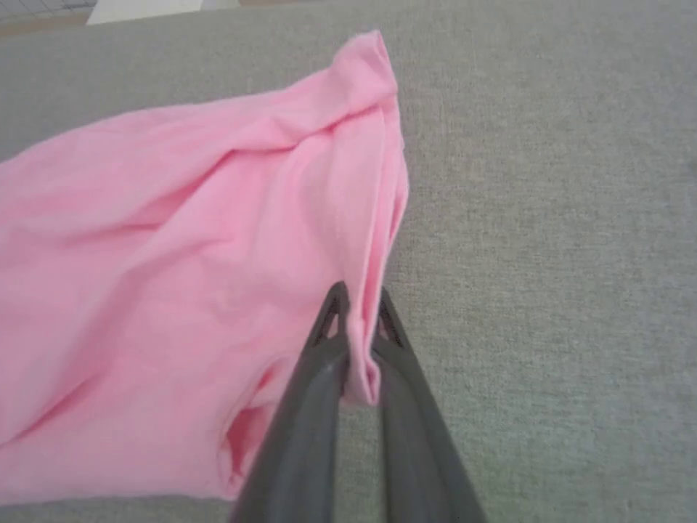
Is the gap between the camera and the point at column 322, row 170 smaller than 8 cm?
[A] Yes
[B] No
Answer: B
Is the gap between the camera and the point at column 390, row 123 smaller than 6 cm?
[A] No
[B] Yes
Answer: A
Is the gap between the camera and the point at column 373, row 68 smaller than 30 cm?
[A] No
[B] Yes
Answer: B
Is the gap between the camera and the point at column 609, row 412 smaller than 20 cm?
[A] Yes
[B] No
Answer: A
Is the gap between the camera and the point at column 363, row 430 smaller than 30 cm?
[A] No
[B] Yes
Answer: B
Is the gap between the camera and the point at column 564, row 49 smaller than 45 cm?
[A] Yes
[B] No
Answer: A
